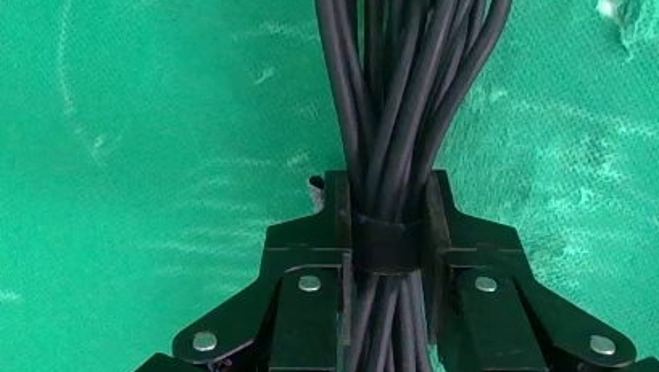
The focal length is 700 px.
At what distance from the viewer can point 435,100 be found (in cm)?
15.1

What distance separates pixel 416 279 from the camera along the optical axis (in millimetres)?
159

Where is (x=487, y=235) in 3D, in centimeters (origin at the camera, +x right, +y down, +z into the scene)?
(3.1, 1.0, 13.8)

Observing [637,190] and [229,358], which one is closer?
[229,358]

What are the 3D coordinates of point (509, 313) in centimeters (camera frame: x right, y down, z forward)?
(2.9, 2.0, 11.2)

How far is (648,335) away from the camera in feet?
0.582

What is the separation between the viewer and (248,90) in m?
0.172

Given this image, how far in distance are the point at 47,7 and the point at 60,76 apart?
1.7cm

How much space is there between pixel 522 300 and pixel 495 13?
0.205ft

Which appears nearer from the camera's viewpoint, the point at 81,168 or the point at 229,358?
the point at 229,358

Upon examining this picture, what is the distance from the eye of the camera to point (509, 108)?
0.167m

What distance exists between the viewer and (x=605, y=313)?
0.177 metres

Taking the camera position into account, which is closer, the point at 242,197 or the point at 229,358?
the point at 229,358

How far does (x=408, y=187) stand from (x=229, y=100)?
5.1 centimetres

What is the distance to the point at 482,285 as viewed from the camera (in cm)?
12.0

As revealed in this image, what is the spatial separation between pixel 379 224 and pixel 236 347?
0.055m

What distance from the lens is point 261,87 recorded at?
0.172m
